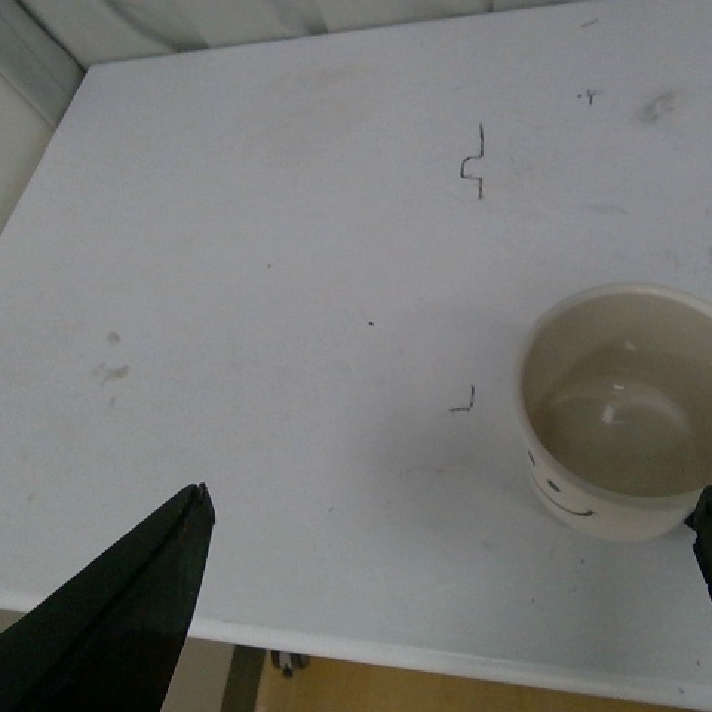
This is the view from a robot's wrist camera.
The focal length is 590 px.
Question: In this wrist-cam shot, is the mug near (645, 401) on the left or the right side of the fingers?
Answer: Should be right.

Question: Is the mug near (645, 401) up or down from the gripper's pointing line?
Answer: Shift down.

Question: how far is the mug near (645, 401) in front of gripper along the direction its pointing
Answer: 18.3 cm along the approach axis.

